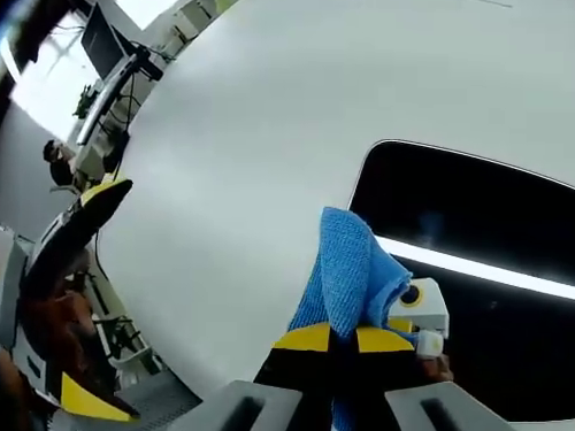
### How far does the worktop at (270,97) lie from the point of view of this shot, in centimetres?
24 cm

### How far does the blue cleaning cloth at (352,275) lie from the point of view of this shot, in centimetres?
11 cm

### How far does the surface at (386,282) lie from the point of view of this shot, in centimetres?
10 cm

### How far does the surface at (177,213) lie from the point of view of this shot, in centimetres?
25 cm

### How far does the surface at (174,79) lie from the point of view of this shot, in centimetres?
45 cm

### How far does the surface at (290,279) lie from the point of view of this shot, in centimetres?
16 cm

